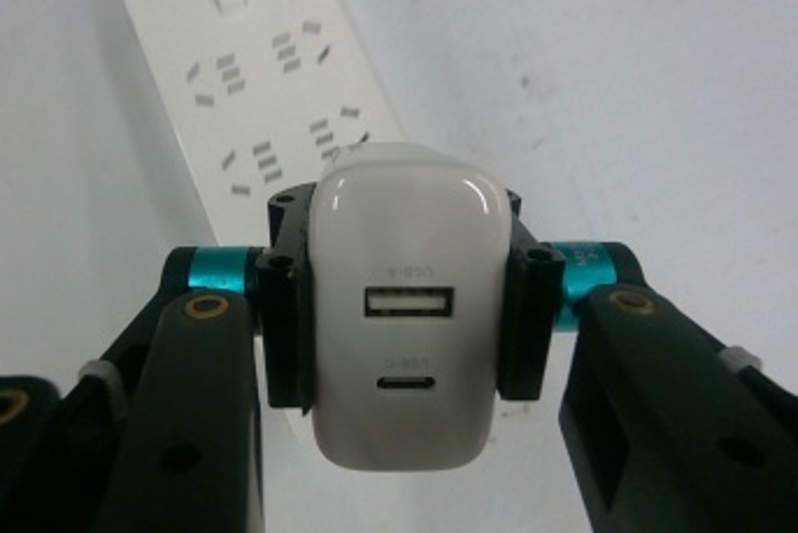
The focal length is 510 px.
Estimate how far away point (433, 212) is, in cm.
8.6
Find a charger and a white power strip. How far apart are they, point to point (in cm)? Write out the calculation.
Charger: at (412, 215), depth ≈ 8.6 cm
White power strip: at (268, 87), depth ≈ 21.2 cm
Difference in the image plane ≈ 7.7 cm
Depth difference = 21.2 - 8.6 = 12.6 cm
Total distance = sqrt(difference in the image plane^2 + depth difference^2) = sqrt(7.7^2 + 12.6^2) = 14.8 cm
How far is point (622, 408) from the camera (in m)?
0.062
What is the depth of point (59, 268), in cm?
22.8
